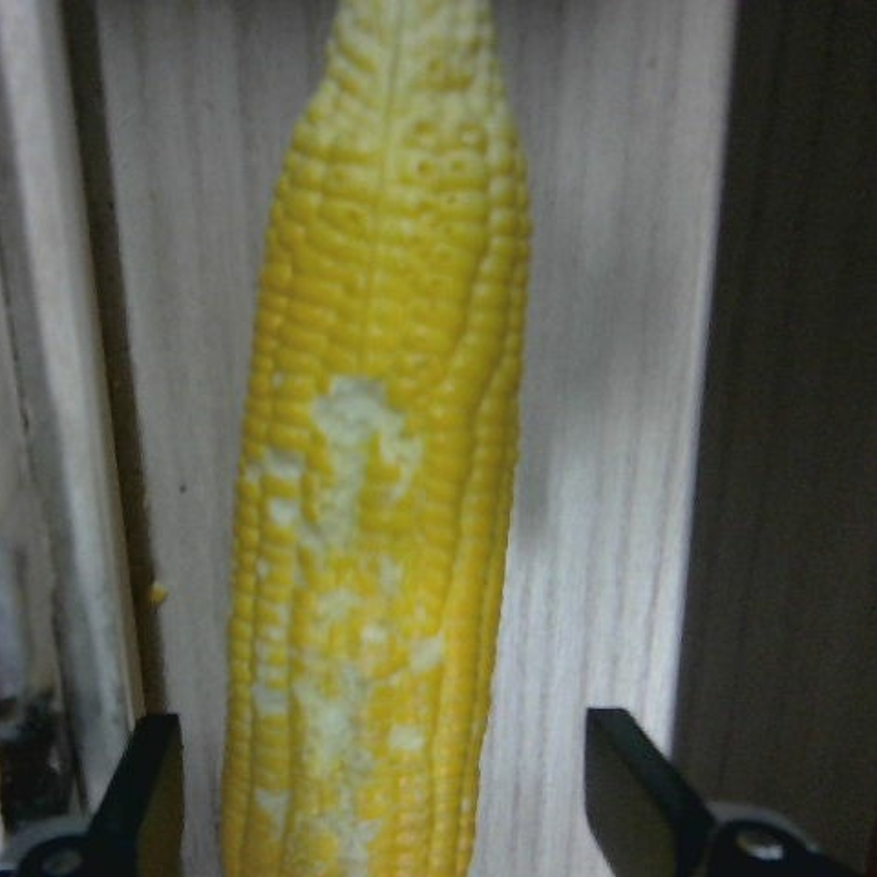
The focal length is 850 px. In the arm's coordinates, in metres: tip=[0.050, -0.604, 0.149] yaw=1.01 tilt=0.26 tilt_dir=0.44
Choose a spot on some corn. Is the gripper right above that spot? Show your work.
Corn: at (379, 419)
Spot straight below the gripper: (379, 745)
Gap right in the picture ~ -0.003 m
Gap up in the picture ~ 0.065 m
Picture right, in the arm's axes = (cos(yaw), sin(yaw)) = (cos(1.01), sin(1.01)) = (0.532, 0.847)
Picture up, in the arm's axes = (-sin(yaw), cos(yaw)) = (-0.847, 0.532)
Move = gap right * picture right + gap up * picture up = -0.003 * (0.532, 0.847) + 0.065 * (-0.847, 0.532) = (-0.057, 0.032) m
New position = tip + move = (0.050, -0.604) + (-0.057, 0.032) = (-0.007, -0.572) m
Length of the move = sqrt((-0.057)**2 + 0.032**2) = 0.065 m
Lined up (within 0.02 m)? 0.065 >= 0.02, so no
